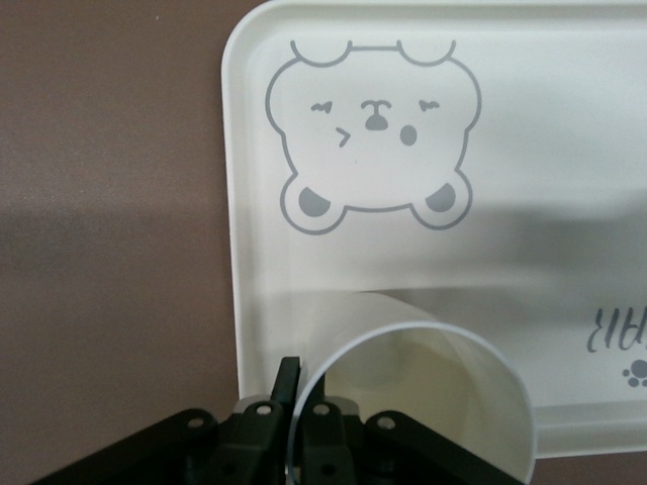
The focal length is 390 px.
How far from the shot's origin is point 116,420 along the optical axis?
0.631 ft

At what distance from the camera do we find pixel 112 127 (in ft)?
0.594

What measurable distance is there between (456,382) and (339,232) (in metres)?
0.087

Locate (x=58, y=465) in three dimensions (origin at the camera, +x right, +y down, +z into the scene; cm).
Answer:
(-13.3, 10.8, 19.2)

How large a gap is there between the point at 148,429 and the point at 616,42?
256 mm

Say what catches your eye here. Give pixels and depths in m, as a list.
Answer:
- upright white cup [414, 405]: 0.191 m

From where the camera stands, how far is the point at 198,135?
18.4 centimetres

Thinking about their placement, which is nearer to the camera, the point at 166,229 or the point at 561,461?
the point at 166,229

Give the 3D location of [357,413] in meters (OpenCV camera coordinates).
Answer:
(0.010, 0.053, 0.125)

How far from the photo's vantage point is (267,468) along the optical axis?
3.74 inches

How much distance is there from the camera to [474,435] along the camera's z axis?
15.7 cm

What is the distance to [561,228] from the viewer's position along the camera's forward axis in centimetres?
19.6

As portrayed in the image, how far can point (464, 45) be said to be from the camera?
0.185 m

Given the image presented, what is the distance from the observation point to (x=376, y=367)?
0.649ft

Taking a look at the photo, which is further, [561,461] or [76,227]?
[561,461]

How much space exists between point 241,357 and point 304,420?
7.8 centimetres

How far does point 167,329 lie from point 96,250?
5.1 centimetres
